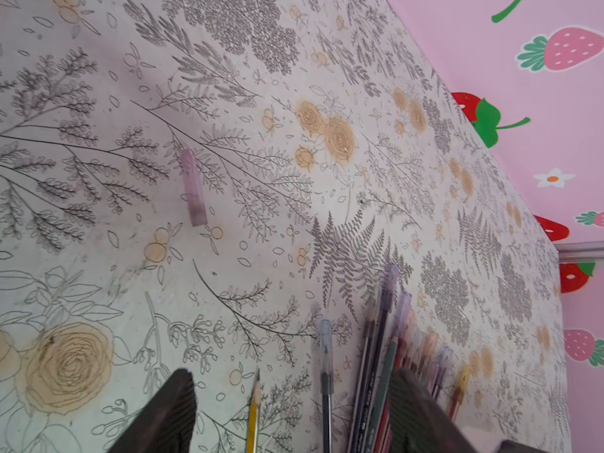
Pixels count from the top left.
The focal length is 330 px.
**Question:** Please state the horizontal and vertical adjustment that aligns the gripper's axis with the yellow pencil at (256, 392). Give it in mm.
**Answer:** Left by 26 mm, down by 122 mm

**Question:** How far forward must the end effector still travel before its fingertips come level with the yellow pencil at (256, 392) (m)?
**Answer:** 0.078 m

